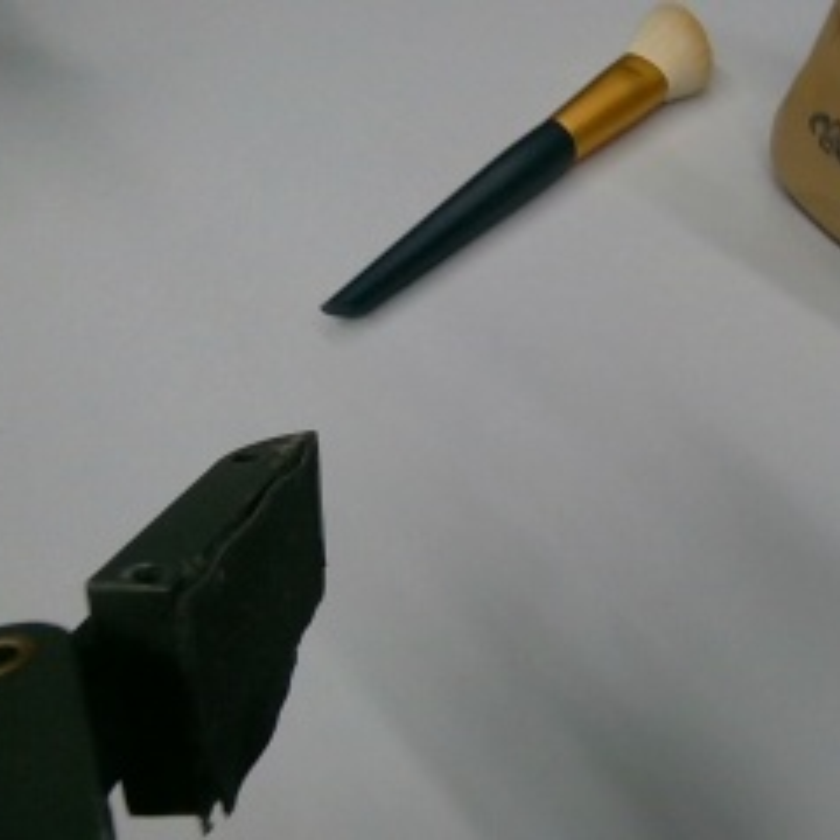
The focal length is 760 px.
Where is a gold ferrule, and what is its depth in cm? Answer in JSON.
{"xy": [621, 96], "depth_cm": 26.0}
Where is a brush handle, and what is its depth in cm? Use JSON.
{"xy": [523, 169], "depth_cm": 24.5}
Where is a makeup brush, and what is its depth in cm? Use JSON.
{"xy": [663, 71], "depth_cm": 26.5}
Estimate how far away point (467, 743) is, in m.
0.16
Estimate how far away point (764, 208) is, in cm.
24.4
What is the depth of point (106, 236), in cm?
25.9
